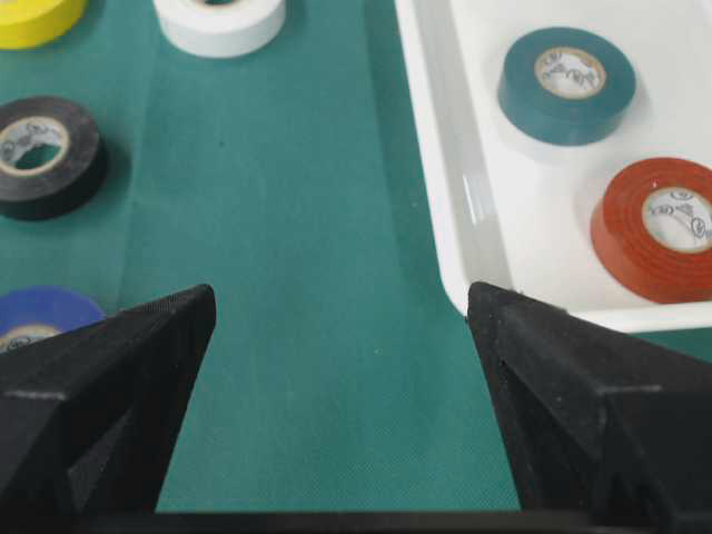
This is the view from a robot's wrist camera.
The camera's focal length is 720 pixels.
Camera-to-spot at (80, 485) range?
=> Around 116 millimetres.
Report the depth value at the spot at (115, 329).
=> Around 119 millimetres.
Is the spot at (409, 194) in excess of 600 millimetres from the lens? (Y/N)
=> N.
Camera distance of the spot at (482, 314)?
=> Around 147 millimetres.
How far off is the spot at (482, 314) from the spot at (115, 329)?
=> Around 71 millimetres.
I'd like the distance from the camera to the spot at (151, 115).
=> Around 391 millimetres.
